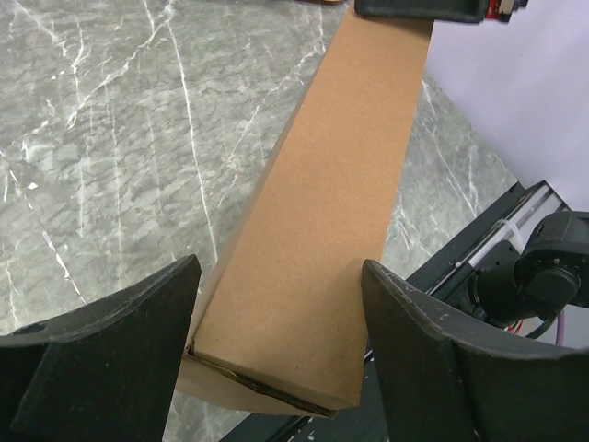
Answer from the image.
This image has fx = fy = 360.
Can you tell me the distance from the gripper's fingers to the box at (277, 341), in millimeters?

32

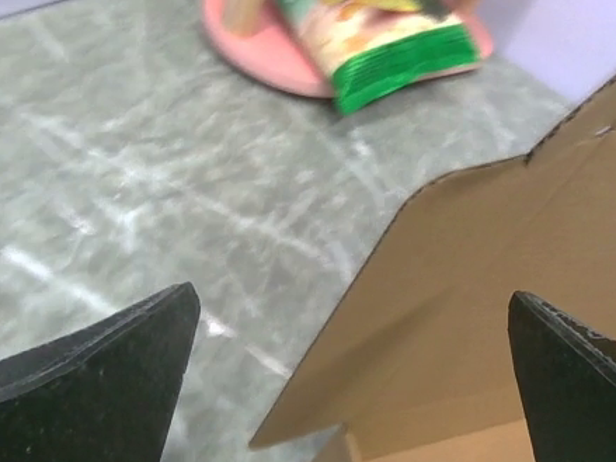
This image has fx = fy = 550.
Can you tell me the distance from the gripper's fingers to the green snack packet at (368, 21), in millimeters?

377

